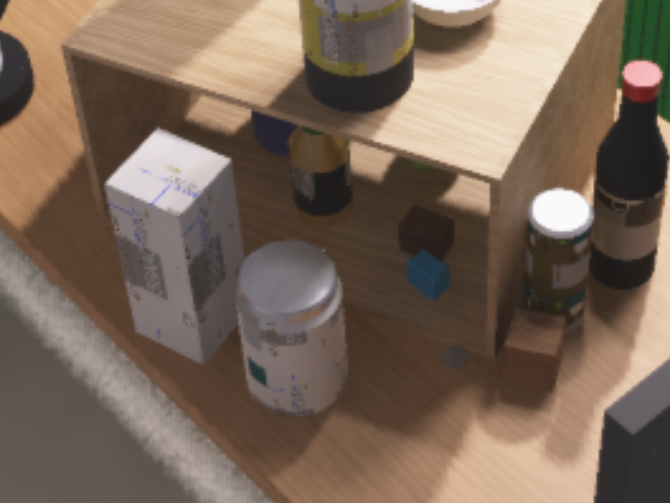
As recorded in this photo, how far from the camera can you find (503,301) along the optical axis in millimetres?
1421

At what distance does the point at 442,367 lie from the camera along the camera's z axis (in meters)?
1.454

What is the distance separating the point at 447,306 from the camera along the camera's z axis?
1.487 meters

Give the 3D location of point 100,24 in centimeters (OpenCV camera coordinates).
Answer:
(-19.6, -19.0, 142.8)

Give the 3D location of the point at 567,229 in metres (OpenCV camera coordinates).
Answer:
(0.187, -0.017, 1.370)

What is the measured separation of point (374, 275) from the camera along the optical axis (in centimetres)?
151.4

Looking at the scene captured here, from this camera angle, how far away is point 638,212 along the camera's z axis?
4.669 ft

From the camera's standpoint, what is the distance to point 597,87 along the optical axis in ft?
4.944

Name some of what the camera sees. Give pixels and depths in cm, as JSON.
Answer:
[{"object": "block", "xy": [534, 349], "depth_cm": 139.8}, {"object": "bottle", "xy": [321, 176], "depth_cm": 150.3}, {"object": "can", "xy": [559, 255], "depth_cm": 138.6}]

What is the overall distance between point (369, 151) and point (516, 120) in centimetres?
30.6

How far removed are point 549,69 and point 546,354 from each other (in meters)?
0.231

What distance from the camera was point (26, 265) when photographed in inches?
99.00

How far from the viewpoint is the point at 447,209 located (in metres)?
1.561
